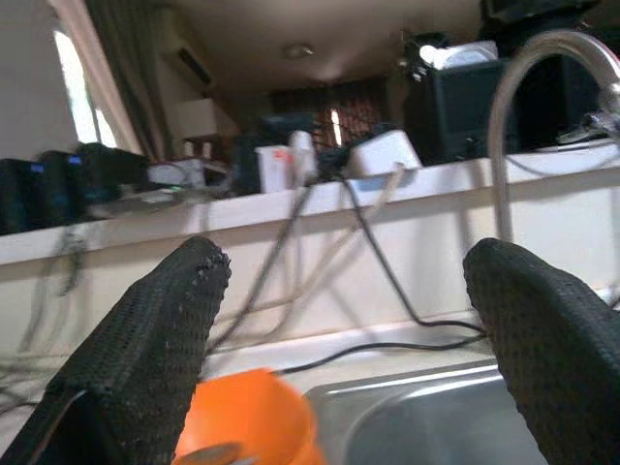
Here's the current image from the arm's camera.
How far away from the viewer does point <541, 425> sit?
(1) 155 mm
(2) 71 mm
(2) 71 mm
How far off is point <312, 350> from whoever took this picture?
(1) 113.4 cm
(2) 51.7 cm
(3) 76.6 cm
(2) 51.7 cm
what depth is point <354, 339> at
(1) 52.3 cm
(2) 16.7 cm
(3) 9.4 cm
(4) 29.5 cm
(1) 52.3 cm
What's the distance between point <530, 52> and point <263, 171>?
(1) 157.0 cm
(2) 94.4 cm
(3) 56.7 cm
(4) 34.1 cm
(4) 34.1 cm
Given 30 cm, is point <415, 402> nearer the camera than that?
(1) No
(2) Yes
(1) No
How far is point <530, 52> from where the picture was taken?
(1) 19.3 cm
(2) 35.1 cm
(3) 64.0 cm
(2) 35.1 cm
